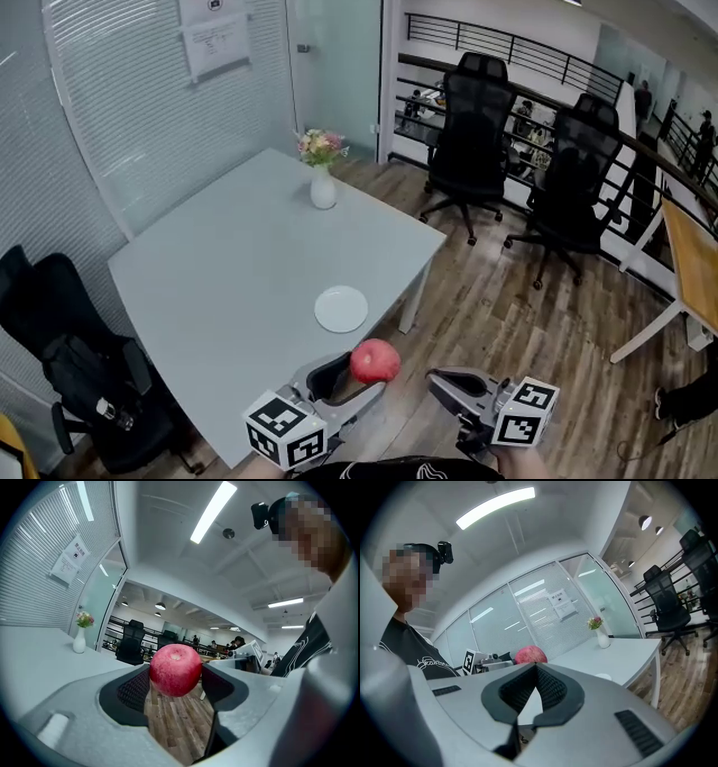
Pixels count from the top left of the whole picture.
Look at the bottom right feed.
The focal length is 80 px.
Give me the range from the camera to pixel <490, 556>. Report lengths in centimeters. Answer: 176.7cm
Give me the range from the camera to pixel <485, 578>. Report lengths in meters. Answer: 1.674m
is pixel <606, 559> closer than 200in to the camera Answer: Yes
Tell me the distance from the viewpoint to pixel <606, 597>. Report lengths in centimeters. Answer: 145.3cm
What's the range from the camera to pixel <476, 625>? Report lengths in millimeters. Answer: 1487mm
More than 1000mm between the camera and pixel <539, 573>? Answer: Yes
